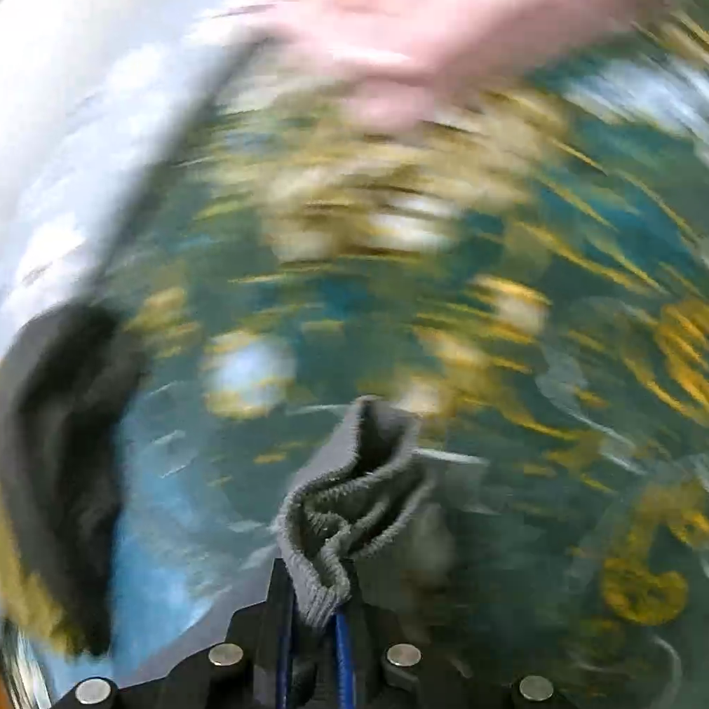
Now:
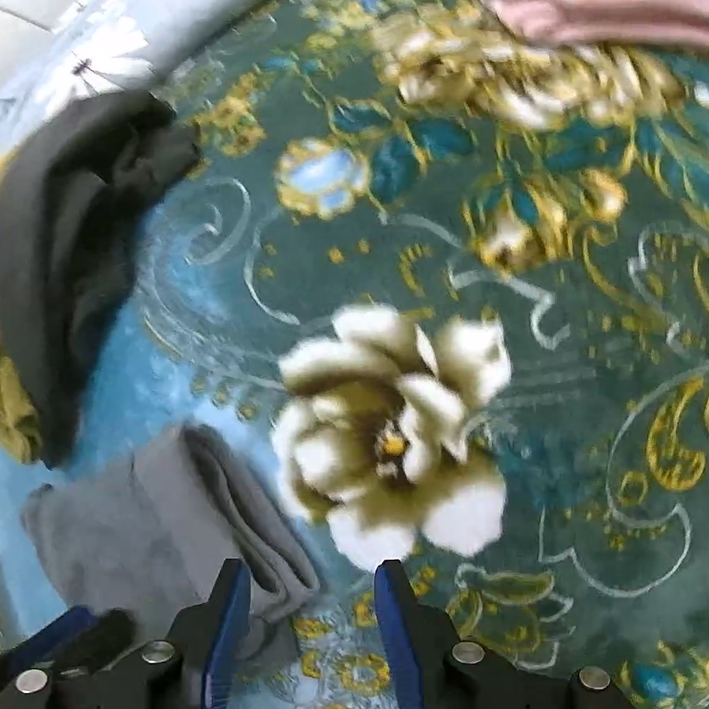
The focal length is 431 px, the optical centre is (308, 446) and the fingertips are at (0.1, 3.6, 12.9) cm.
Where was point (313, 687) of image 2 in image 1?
out of view
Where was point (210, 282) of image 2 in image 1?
[180, 492]
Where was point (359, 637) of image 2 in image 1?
out of view
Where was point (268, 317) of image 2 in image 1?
[228, 525]
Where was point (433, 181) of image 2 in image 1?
[343, 350]
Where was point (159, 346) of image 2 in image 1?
[154, 554]
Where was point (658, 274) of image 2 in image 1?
[590, 382]
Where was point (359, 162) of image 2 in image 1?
[271, 349]
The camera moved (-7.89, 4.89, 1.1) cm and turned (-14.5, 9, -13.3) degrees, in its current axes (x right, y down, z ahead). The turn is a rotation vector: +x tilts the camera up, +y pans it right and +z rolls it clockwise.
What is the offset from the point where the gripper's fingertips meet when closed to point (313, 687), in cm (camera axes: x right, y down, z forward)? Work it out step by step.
In image 1: out of view, so can't triangulate
Depth by eye ≈ 27.2 cm
Right of the camera ≈ 0.4 cm
Down from the camera ≈ 17.2 cm
Offset = (right, down, depth) - fingertips = (0.4, 17.2, 27.2) - (0.1, 3.6, 12.9) = (0.3, 13.6, 14.3) cm
Between the fingers? no
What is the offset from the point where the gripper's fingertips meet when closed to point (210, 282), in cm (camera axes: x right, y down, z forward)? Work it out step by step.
In image 1: (180, 492)
Lens distortion: small
With the camera's turn undone = (180, 492) rotated by (14.5, -9, 13.3) degrees = (105, 341)
Shift in x = 105 - 210 = -105 px
Pixels from centre = 105 - 308 = -203 px
Depth = (focal length × move right - pixels from centre × move ahead) / shift = (431 × (-7.89) - (-203) × 1.1) / (-105) = (-3400.59 - (-223.3)) / (-105) = -3177.29 / (-105) = 30.3 cm
Right of the camera ≈ -7.4 cm
Down from the camera ≈ -12.4 cm
Offset = (right, down, depth) - fingertips = (-7.4, -12.4, 30.3) - (0.1, 3.6, 12.9) = (-7.5, -16.0, 17.4) cm
Between the fingers? no
